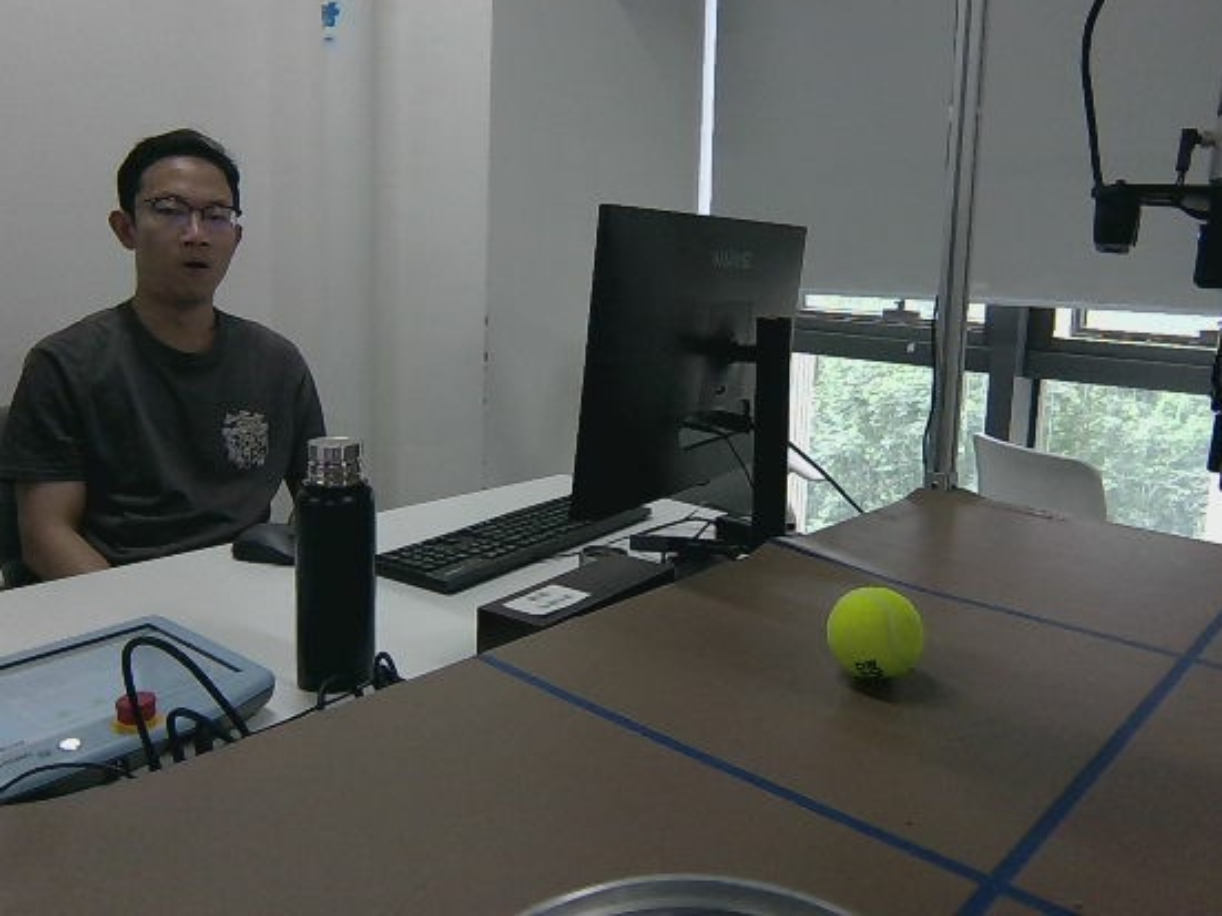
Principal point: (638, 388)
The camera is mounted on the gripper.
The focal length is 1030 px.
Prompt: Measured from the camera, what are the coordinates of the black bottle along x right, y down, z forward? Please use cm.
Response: (-27.0, 16.9, 91.9)

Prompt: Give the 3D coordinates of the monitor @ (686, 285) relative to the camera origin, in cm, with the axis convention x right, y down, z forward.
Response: (5.2, -11.3, 112.4)

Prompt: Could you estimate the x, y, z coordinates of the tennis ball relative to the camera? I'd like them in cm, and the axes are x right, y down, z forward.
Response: (16.7, 17.1, 73.7)

